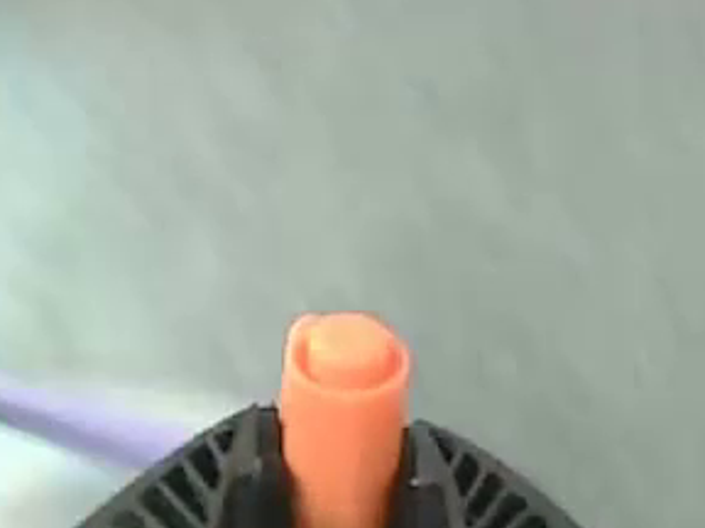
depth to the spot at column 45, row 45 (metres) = 0.628
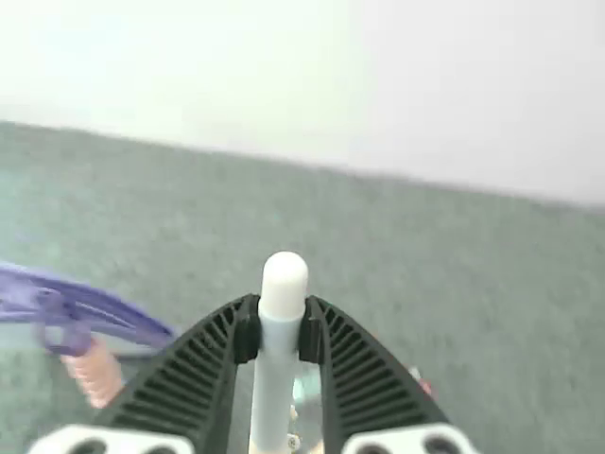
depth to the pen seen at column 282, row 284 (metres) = 0.116
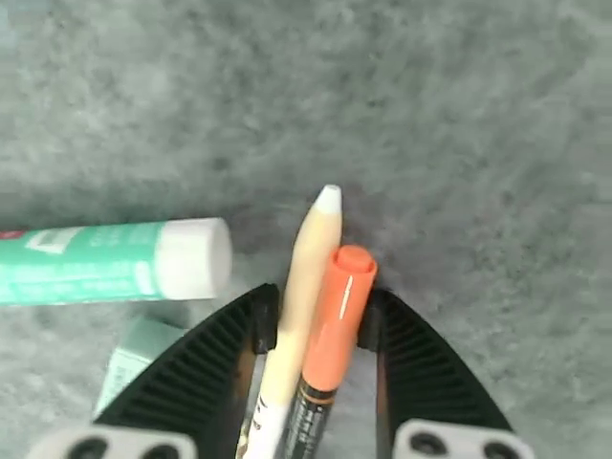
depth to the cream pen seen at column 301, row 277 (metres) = 0.127
